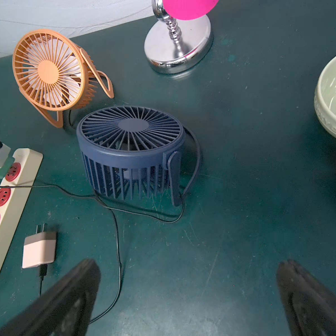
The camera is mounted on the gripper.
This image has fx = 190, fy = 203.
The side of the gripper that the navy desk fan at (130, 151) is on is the left.
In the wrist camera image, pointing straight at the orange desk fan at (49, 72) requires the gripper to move up.
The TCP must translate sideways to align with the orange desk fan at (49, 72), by 25.0 cm left.
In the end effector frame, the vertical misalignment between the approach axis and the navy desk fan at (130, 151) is 1.1 cm up.
